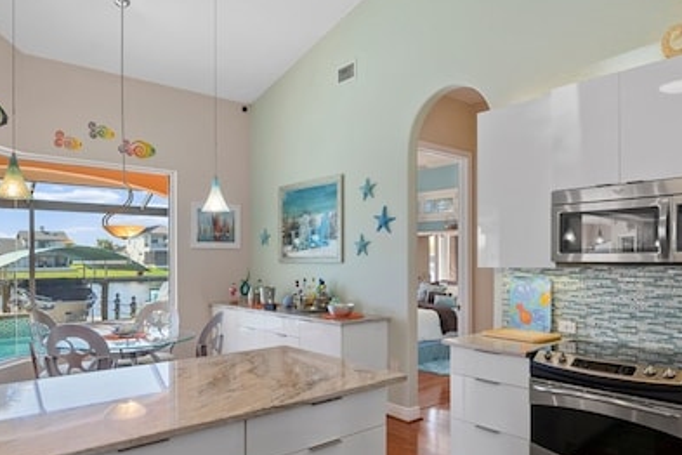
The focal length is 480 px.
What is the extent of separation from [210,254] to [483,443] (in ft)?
12.7

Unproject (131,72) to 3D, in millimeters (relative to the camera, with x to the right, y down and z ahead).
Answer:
(-2176, -1586, 5107)

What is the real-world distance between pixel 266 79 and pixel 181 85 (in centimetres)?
95

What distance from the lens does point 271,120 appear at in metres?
5.75

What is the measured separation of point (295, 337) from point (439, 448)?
1.59m

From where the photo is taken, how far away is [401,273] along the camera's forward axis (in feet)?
13.4

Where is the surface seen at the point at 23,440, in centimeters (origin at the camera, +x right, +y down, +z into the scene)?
(-94, 63, 137)

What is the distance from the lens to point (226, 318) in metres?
5.37

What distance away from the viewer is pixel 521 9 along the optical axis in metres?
3.44

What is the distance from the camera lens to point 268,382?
1.99m

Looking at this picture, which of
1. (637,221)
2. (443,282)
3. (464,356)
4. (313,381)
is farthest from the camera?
(443,282)

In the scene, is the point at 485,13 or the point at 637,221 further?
the point at 485,13

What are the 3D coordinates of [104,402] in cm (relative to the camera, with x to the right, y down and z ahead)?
(-88, 65, 174)

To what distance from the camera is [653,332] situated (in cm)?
271

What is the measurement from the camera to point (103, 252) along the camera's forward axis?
5078 mm

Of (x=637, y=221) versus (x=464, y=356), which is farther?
(x=464, y=356)

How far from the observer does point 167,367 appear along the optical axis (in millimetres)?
2275

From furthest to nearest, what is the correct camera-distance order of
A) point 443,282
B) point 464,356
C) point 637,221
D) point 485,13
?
point 443,282
point 485,13
point 464,356
point 637,221

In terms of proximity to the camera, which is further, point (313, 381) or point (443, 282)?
point (443, 282)

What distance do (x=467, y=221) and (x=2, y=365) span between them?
15.6 ft

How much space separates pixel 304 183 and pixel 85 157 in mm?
2188

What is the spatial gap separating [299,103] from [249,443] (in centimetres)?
425

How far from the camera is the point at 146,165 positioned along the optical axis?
5.26m
